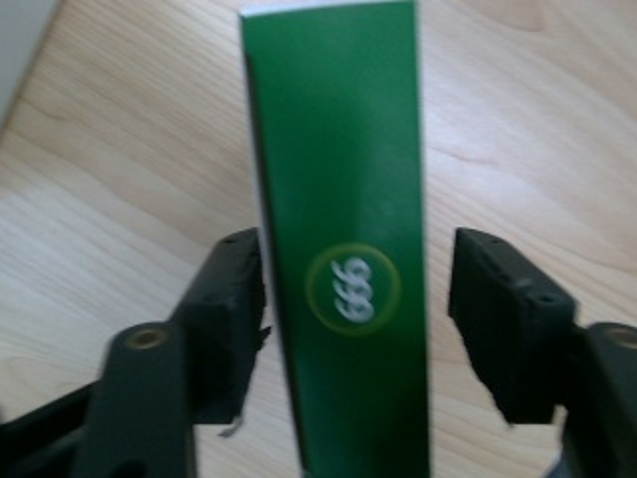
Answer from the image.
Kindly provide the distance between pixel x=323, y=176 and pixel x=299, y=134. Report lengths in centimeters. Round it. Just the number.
1
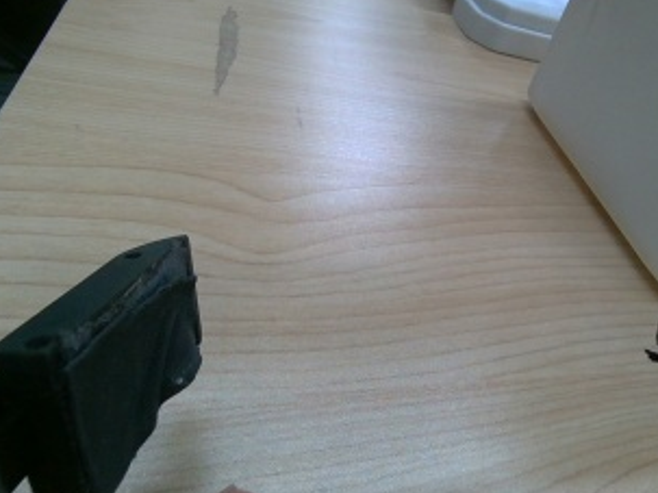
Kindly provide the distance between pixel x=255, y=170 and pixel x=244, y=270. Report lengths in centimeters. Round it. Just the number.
5
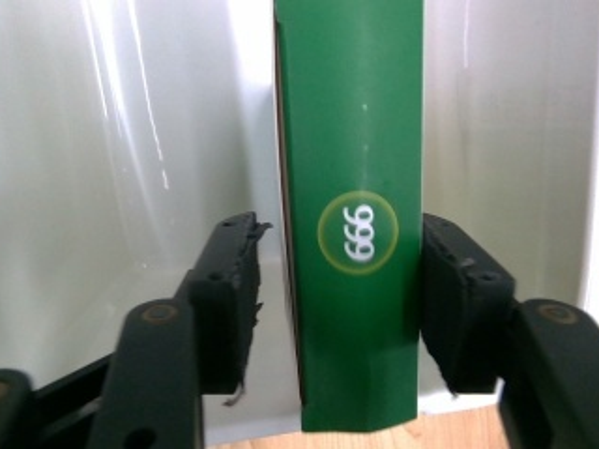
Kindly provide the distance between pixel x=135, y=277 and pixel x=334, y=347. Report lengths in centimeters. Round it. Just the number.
17
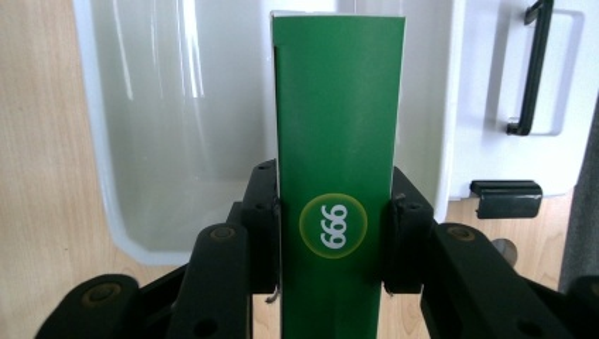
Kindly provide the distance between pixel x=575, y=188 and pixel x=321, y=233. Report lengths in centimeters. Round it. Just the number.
39
